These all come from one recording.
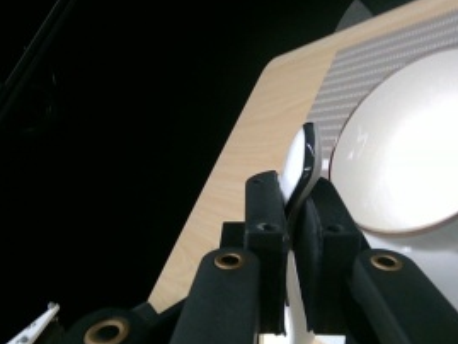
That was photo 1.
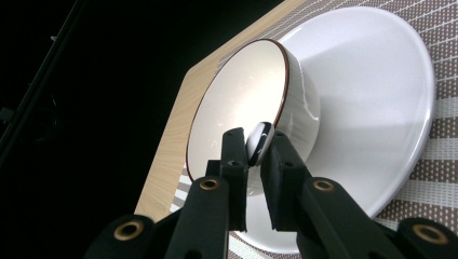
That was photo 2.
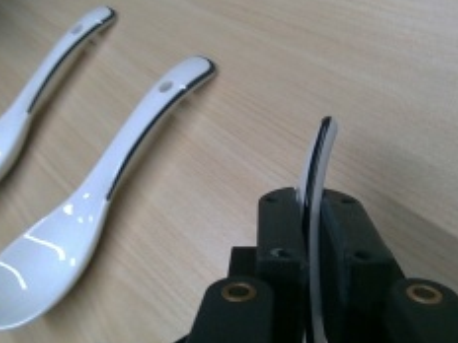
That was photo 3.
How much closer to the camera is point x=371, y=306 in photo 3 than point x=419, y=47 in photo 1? 25.4 cm
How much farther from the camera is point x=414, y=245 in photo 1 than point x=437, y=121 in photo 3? 5.8 cm
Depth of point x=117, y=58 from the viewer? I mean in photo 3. About 22.1 cm
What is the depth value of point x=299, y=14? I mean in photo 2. About 26.5 cm
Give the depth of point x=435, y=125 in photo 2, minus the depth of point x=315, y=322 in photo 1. 4.7 cm
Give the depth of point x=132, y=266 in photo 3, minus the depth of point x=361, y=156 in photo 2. 2.6 cm
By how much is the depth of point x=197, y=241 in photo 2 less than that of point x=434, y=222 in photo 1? 11.2 cm
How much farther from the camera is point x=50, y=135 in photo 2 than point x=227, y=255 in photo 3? 74.7 cm
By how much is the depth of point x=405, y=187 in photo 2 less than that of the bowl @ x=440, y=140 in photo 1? 6.0 cm
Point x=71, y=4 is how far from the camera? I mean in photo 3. About 26.9 cm
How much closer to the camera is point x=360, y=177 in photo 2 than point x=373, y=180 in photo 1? 7.2 cm
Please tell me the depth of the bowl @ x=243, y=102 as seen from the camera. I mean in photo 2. About 20.2 cm
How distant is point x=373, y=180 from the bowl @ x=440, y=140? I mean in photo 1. About 4.0 cm
